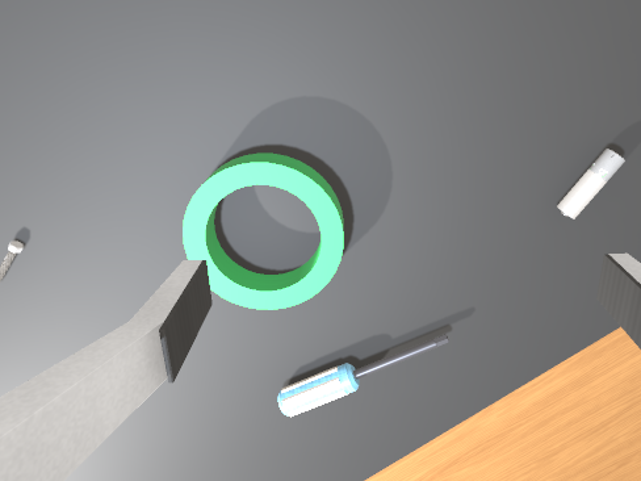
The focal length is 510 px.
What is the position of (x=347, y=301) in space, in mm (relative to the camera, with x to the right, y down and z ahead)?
(21, 45, 380)

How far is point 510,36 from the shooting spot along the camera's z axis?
0.986 ft

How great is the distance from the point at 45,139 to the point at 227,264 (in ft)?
0.471

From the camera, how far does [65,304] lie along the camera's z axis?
15.38 inches

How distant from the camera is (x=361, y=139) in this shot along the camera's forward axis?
33.1cm

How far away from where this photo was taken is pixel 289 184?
1.052 feet

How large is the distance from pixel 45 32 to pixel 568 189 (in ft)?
1.155

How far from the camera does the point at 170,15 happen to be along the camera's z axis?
0.306m

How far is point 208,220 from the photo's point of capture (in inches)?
13.14

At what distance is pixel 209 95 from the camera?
0.324 metres

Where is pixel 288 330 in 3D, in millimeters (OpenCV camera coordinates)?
(-24, 68, 392)

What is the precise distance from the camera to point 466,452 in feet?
4.054
